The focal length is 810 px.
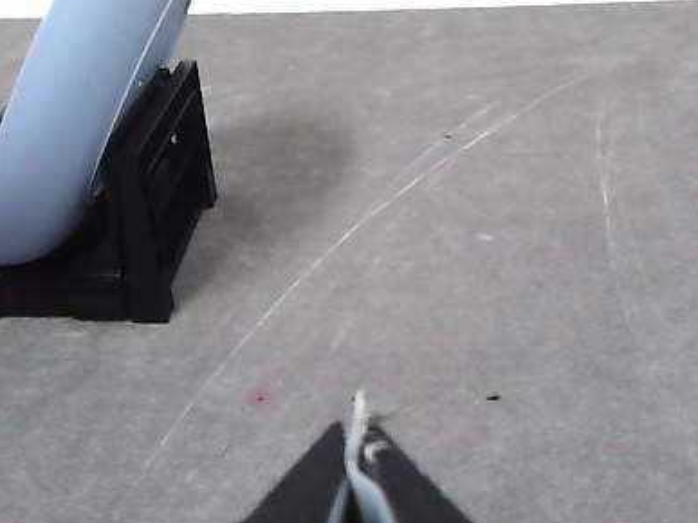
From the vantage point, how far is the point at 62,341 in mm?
346

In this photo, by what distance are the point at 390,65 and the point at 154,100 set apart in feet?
0.987

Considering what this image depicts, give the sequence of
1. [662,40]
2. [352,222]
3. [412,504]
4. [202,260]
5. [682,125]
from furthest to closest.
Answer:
1. [662,40]
2. [682,125]
3. [352,222]
4. [202,260]
5. [412,504]

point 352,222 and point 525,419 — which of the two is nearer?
point 525,419

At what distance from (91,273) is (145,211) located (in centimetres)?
4.3

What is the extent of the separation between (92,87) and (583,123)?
339 millimetres

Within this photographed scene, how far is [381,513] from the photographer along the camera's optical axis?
96mm

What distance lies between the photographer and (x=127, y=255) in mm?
341

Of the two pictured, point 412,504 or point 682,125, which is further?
point 682,125

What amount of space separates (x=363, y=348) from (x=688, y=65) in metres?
0.396

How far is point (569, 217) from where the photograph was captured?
41.9 centimetres

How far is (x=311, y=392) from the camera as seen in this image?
1.032 ft

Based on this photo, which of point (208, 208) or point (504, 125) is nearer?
point (208, 208)

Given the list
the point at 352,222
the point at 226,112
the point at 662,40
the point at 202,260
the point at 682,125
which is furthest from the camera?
the point at 662,40

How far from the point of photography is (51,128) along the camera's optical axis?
273mm

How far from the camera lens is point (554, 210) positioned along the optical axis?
42.7cm

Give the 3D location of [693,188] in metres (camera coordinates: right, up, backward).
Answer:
(0.186, 0.039, -0.441)

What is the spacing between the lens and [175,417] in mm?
305

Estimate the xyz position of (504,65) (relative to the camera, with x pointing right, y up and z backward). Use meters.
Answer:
(0.115, 0.145, -0.608)

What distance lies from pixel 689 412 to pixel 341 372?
13.1 cm

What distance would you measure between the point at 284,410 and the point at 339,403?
0.070 ft

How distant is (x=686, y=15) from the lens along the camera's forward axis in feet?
2.290

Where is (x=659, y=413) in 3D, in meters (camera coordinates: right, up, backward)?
(0.114, -0.056, -0.297)
